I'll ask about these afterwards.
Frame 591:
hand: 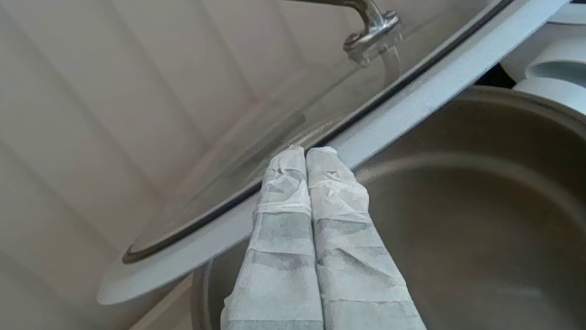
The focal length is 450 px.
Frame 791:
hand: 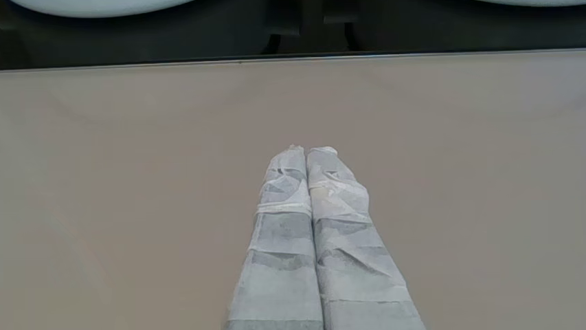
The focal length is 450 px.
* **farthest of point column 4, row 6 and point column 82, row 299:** Point column 4, row 6
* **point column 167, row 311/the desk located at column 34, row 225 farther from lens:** The desk located at column 34, row 225
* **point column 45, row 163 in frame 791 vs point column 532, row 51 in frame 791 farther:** Point column 532, row 51 in frame 791
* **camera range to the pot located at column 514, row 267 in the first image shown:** 38.2 centimeters
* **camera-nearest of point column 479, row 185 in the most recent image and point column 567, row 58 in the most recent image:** Point column 479, row 185 in the most recent image
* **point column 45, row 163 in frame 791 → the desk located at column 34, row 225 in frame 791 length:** 5.3 centimeters
